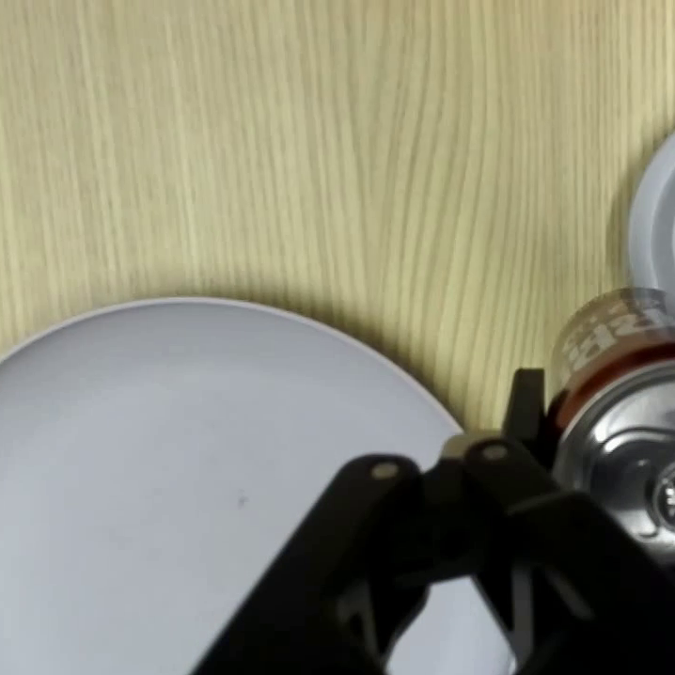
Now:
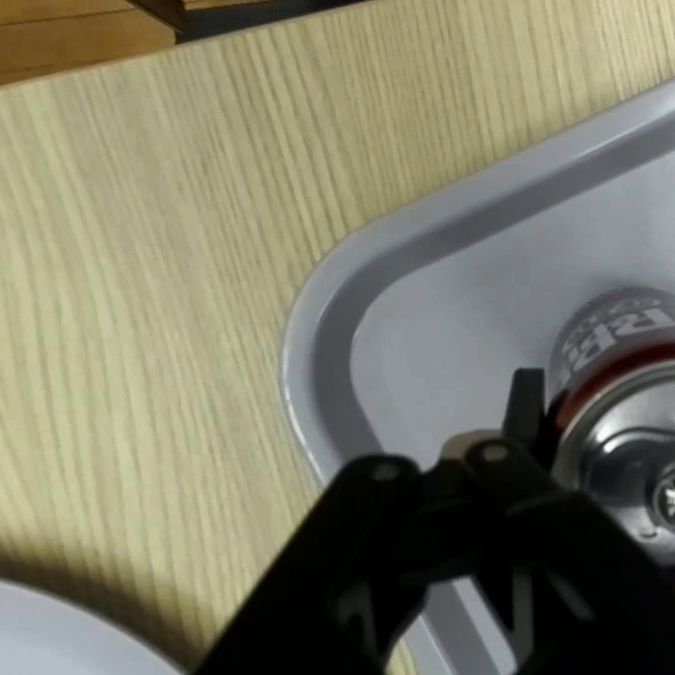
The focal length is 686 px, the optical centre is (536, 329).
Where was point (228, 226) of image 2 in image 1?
[601, 76]
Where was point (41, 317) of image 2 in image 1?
[422, 120]
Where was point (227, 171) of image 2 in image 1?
[613, 29]
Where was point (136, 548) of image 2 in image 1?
[444, 338]
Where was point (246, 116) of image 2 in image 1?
out of view
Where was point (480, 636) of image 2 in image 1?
out of view
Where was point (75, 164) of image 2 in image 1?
out of view
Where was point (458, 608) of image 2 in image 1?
out of view
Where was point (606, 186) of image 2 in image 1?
out of view
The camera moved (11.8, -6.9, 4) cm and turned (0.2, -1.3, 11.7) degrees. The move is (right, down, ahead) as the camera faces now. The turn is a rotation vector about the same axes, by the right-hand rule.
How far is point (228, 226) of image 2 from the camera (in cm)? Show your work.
In image 1: (601, 76)
Lens distortion: small
Without the rotation = (601, 76) rotated by (-0.2, 1.3, -11.7) degrees = (564, 69)
Disparity in x = 564 - 228 = 336 px
Pixels from centre = 564 - 536 = 28 px
Depth = (focal length * move right - pixels from centre * move ahead) / disparity = (686 * 11.8 - 28 * 4) / 336 = (8094.8 - 112) / 336 = 7982.8 / 336 = 23.8 cm
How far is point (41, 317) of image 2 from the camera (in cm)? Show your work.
In image 1: (422, 120)
Lens distortion: small
Without the rotation = (422, 120) rotated by (-0.2, 1.3, -11.7) degrees = (398, 149)
Disparity in x = 398 - 41 = 357 px
Pixels from centre = 398 - 536 = -138 px
Depth = (focal length * move right - pixels from centre * move ahead) / disparity = (686 * 11.8 - (-138) * 4) / 357 = (8094.8 - (-552)) / 357 = 8646.8 / 357 = 24.2 cm
